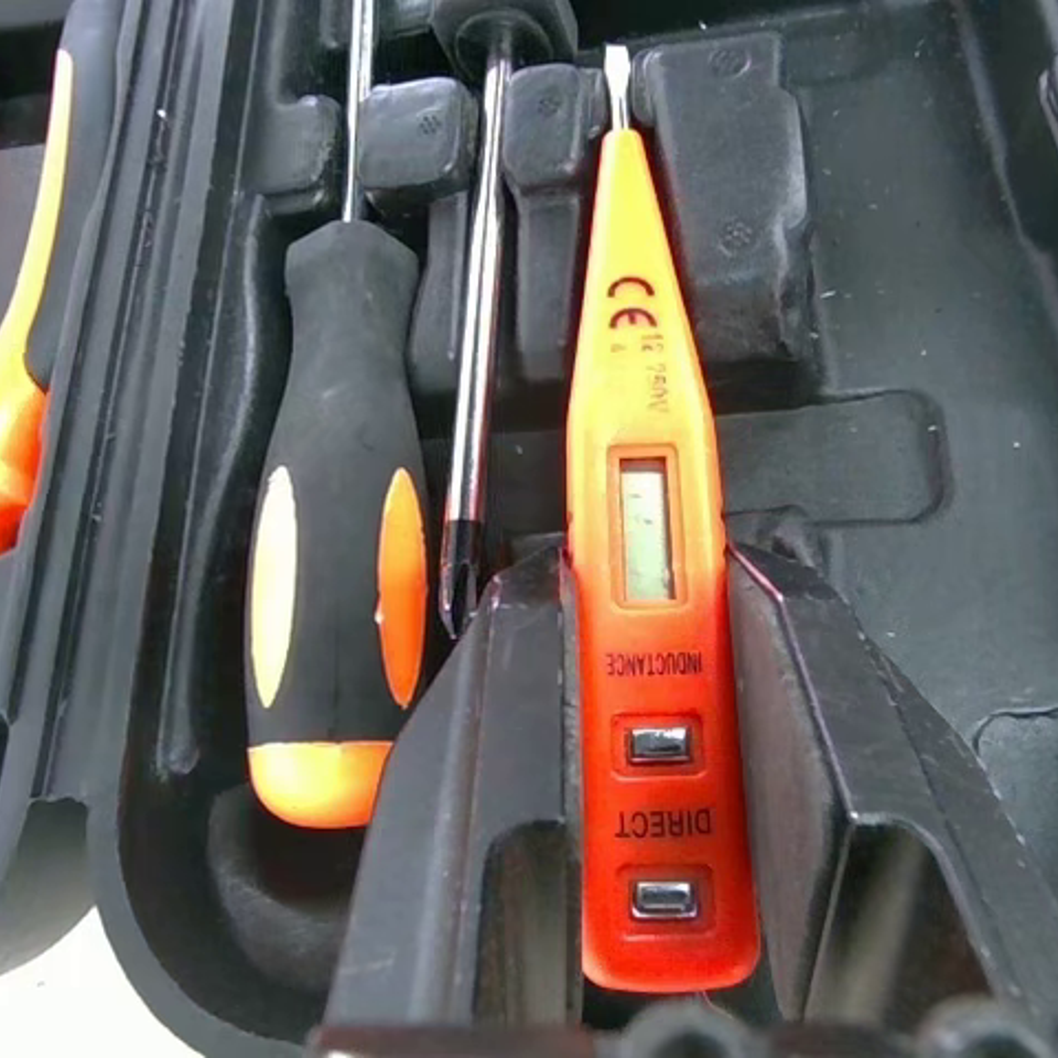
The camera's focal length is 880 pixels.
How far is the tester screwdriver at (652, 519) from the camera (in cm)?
9.3
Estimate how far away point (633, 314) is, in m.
0.11
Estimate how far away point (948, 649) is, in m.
0.11
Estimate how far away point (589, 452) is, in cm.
9.8
